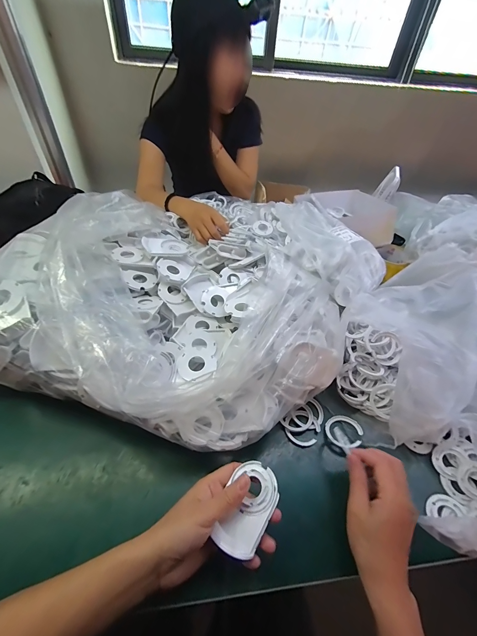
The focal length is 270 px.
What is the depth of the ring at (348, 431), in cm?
39.5
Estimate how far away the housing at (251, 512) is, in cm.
28.4
